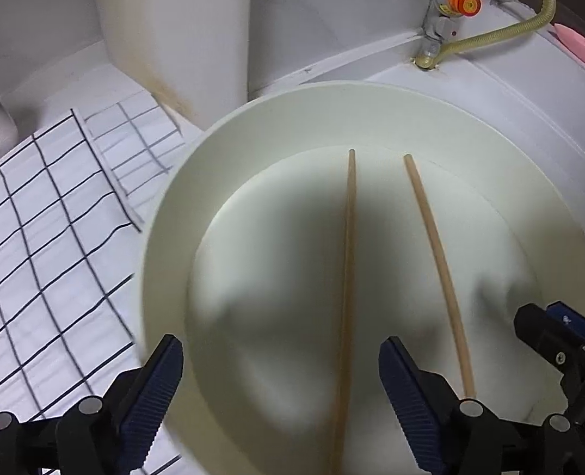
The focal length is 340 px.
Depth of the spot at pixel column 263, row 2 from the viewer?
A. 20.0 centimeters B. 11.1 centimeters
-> A. 20.0 centimeters
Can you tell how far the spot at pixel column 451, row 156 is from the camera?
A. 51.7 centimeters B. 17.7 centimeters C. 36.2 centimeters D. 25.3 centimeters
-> D. 25.3 centimeters
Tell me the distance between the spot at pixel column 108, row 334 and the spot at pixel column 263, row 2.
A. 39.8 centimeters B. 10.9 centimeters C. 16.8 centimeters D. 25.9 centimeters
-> D. 25.9 centimeters
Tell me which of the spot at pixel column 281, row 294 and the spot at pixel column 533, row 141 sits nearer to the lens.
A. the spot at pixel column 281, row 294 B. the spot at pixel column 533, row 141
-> A. the spot at pixel column 281, row 294
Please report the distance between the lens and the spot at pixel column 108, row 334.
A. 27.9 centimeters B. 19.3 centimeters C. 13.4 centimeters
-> B. 19.3 centimeters
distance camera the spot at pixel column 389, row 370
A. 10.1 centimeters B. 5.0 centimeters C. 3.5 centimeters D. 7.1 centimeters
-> A. 10.1 centimeters
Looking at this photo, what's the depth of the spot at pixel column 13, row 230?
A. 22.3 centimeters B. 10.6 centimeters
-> A. 22.3 centimeters
